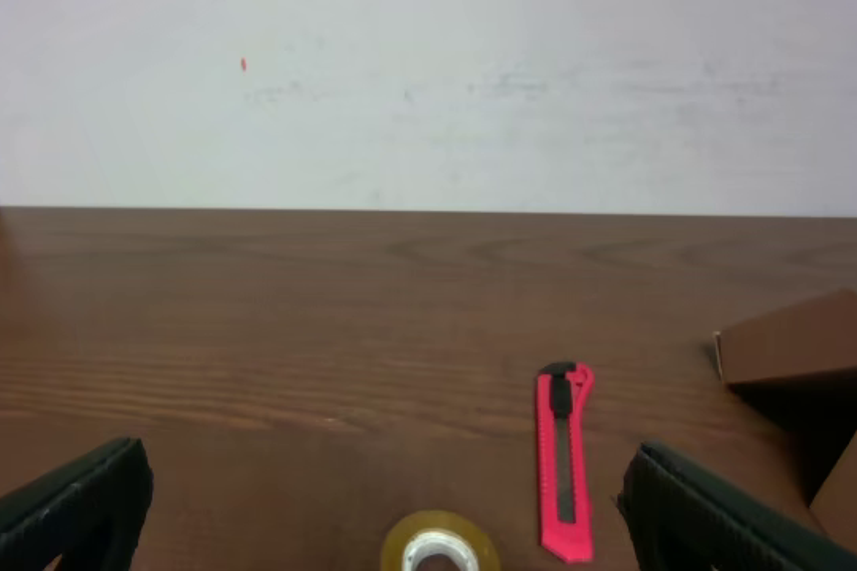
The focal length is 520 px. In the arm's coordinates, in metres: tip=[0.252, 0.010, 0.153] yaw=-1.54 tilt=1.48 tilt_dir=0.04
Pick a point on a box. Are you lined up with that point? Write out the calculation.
Box: at (800, 356)
Where the gripper would land if it went straight down: below the picture
Error right in the picture ≈ 0.227 m
Error up in the picture ≈ 0.157 m
Picture right, in the arm's axes = (cos(yaw), sin(yaw)) = (cos(-1.54), sin(-1.54)) = (0.031, -1.000)
Picture up, in the arm's axes = (-sin(yaw), cos(yaw)) = (1.000, 0.031)
Move = error right × picture right + error up × picture up = 0.227 × (0.031, -1.000) + 0.157 × (1.000, 0.031) = (0.164, -0.222) m
Target = tip + move = (0.252, 0.010) + (0.164, -0.222) = (0.416, -0.212) m
Distance to move = √(0.164² + (-0.222)²) = 0.276 m
Lined up (within 0.02 m)? 0.276 ≥ 0.02, so no
